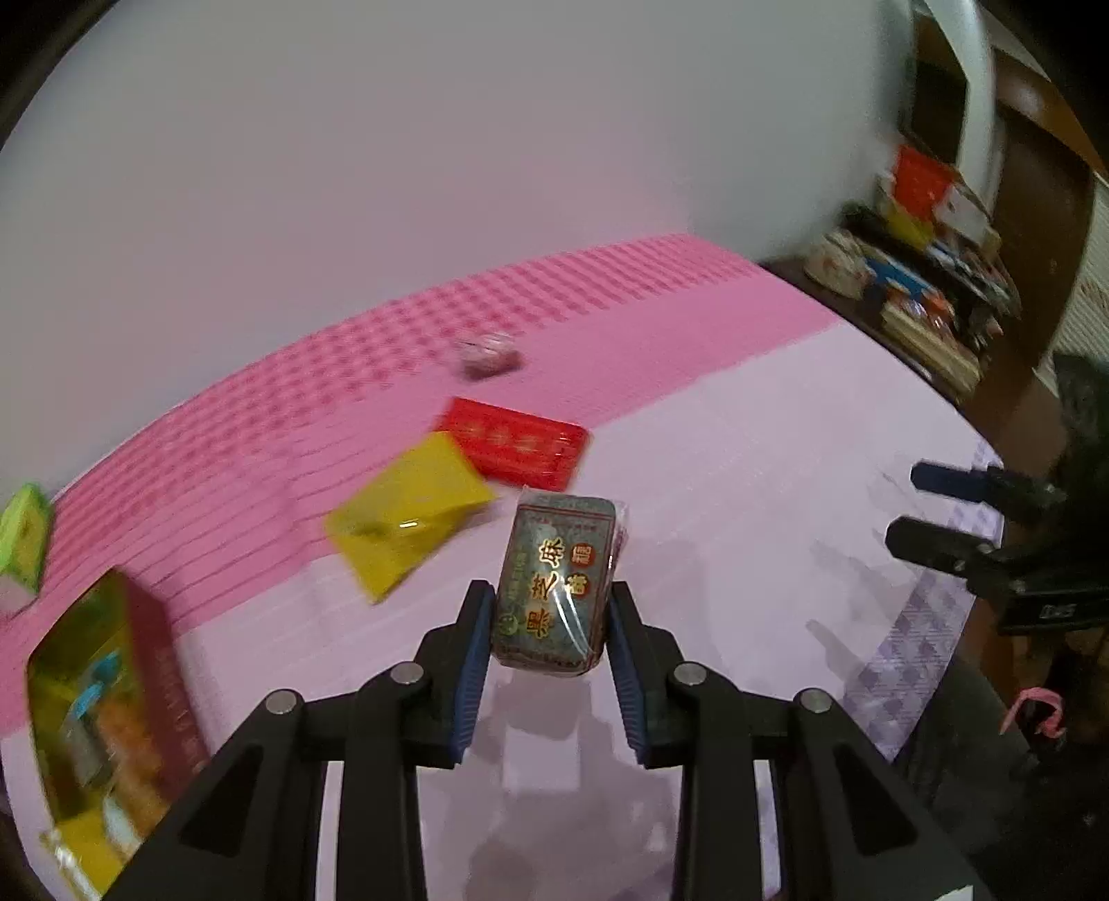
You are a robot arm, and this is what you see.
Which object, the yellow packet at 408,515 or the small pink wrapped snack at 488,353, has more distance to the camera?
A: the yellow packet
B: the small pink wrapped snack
B
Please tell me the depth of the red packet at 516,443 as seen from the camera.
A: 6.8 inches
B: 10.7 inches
B
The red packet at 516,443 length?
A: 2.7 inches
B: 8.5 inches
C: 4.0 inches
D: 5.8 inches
C
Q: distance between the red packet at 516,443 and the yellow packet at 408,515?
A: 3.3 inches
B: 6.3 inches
A
